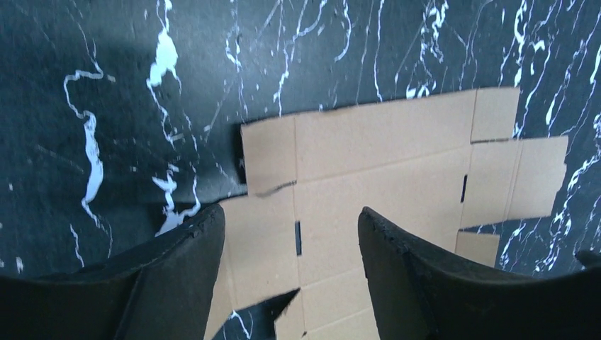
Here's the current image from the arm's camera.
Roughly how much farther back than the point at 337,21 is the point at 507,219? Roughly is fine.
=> around 5 in
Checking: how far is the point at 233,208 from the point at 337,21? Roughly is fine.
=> around 5 in
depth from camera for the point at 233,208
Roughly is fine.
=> around 8 in
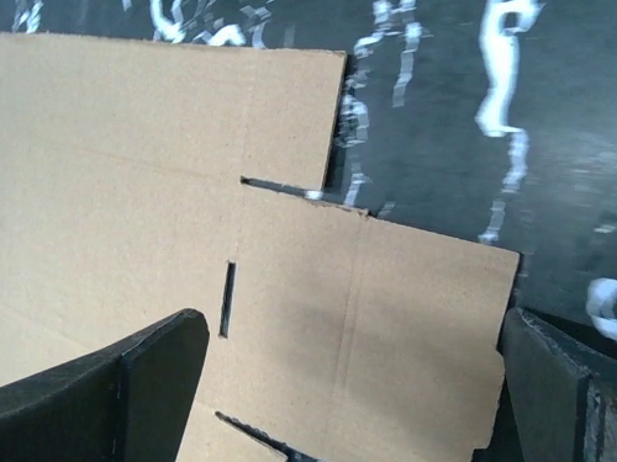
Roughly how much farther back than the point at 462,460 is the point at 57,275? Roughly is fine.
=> around 5 in
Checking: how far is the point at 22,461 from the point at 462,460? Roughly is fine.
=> around 5 in
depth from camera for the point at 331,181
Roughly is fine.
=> around 7 in
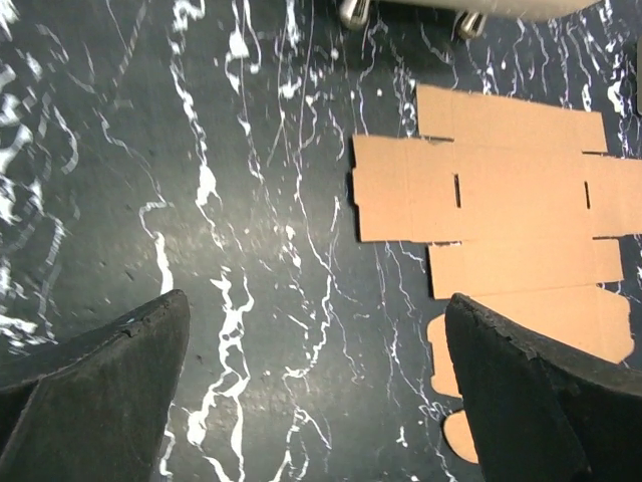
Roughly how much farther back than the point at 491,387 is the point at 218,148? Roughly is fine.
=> around 8 in
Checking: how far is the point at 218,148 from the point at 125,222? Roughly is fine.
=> around 3 in
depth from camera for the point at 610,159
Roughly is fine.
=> around 19 in
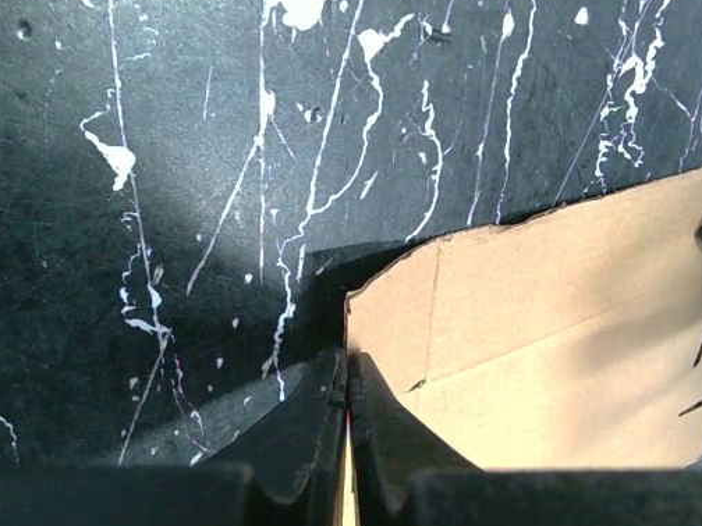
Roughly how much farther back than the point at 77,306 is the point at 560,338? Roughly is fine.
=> around 4 in
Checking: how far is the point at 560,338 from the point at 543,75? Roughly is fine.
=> around 4 in
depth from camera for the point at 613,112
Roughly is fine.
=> around 7 in
